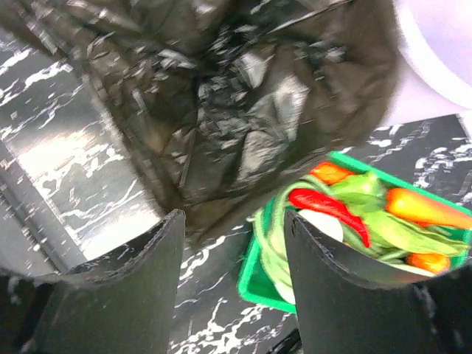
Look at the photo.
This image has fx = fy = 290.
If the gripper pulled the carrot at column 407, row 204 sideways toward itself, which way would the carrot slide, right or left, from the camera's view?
left
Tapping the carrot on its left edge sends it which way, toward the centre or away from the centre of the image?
away from the centre
